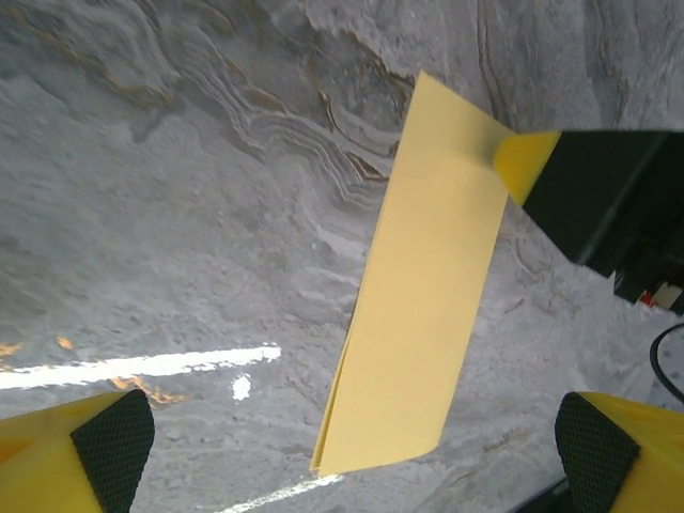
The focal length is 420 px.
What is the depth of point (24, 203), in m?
0.11
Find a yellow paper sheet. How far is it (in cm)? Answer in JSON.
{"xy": [445, 198], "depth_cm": 21.1}
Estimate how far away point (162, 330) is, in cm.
13.9
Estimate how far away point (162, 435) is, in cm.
14.8
